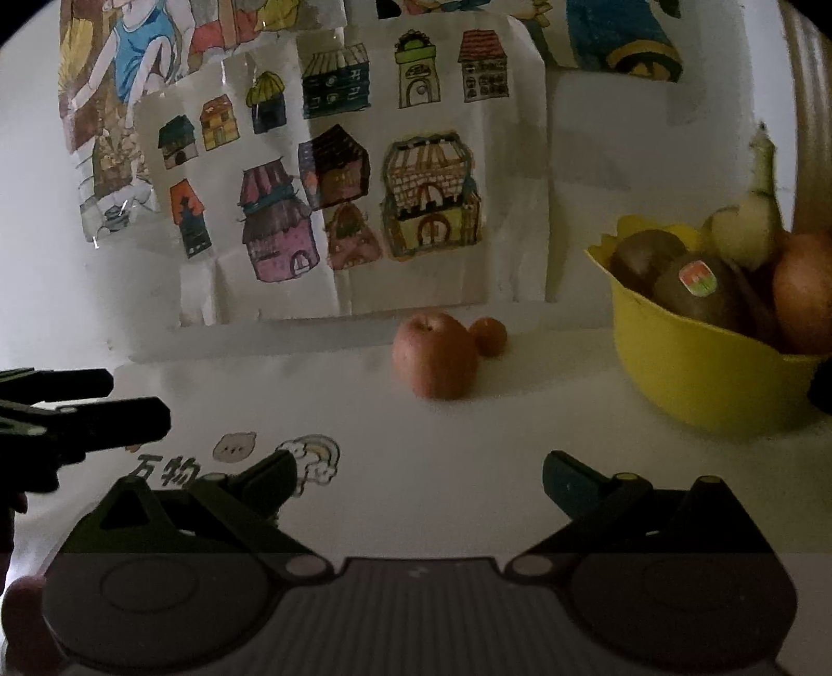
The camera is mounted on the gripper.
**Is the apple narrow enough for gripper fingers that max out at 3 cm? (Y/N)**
N

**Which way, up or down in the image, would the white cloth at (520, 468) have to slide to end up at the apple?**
Up

